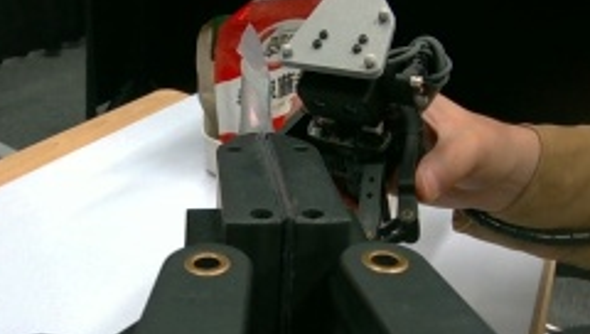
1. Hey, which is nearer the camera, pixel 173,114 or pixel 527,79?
pixel 173,114
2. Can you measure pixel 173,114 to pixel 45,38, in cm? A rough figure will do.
227 cm
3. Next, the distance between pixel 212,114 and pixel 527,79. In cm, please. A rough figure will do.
78 cm
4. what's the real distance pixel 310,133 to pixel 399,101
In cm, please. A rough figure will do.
5 cm
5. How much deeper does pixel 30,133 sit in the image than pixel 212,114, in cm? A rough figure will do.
141 cm
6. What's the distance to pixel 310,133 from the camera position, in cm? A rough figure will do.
31 cm
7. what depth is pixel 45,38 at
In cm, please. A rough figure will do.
265 cm
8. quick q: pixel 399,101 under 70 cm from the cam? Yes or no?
yes
